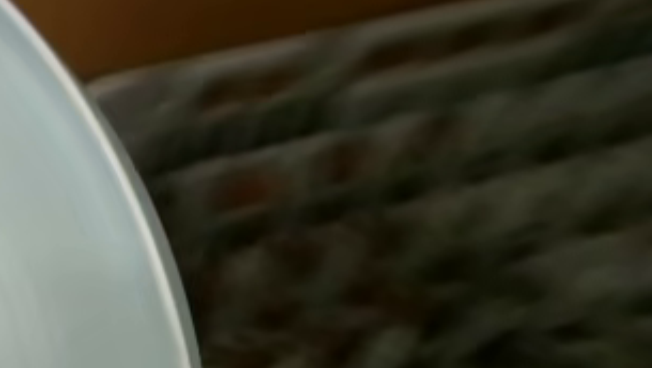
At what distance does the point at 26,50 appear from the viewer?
95mm

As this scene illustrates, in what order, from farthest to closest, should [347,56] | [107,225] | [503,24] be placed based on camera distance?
[503,24] → [347,56] → [107,225]

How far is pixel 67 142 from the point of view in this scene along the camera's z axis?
9.7 centimetres

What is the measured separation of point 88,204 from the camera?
97mm

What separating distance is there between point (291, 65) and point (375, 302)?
135 mm

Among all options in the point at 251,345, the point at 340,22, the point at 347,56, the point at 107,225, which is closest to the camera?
the point at 107,225

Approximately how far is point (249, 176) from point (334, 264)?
0.07 m

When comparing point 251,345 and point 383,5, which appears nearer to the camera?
point 251,345

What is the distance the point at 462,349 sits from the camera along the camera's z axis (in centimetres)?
37.8

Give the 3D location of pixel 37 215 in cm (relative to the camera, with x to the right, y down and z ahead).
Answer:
(-4.4, 0.5, 10.0)

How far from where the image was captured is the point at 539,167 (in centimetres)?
44.3

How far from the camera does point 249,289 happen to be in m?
0.37

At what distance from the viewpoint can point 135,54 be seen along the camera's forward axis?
1.326 ft

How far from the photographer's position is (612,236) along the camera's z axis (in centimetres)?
43.2

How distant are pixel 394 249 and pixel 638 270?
0.14 meters

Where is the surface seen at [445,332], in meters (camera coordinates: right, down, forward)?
(0.061, 0.079, 0.381)

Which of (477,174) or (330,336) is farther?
(477,174)

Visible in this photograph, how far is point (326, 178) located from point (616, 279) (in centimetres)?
17.0

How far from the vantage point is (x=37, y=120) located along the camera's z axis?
9.8 cm

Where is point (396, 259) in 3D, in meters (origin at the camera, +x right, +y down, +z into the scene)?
(0.037, 0.042, 0.395)

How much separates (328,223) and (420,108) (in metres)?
0.10

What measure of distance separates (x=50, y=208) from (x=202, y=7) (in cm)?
32.2

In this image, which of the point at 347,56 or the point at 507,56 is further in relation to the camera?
the point at 507,56
